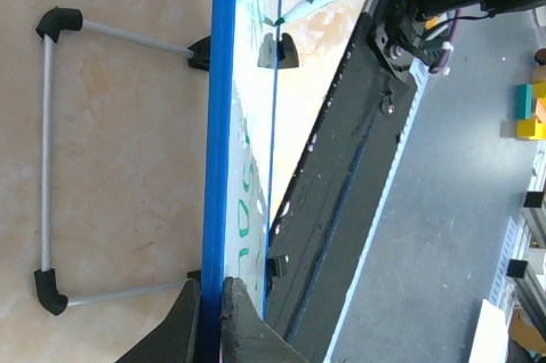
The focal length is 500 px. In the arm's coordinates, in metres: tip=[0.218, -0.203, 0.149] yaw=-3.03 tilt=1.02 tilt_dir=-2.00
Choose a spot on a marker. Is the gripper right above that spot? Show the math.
Marker: pixel (303, 9)
Going straight down, the gripper lands at: (36, 253)
Gap right in the picture ≈ 0.124 m
Gap up in the picture ≈ 0.136 m
Picture right, in the arm's axes = (cos(yaw), sin(yaw)) = (cos(-3.03), sin(-3.03)) = (-0.994, -0.111)
Picture up, in the arm's axes = (-sin(yaw), cos(yaw)) = (0.111, -0.994)
Move = gap right × picture right + gap up × picture up = 0.124 × (-0.994, -0.111) + 0.136 × (0.111, -0.994) = (-0.108, -0.149) m
New position = tip + move = (0.218, -0.203) + (-0.108, -0.149) = (0.110, -0.352) m
Distance to move = √((-0.108)² + (-0.149)²) = 0.184 m
Lined up (within 0.02 m)? 0.184 ≥ 0.02, so no
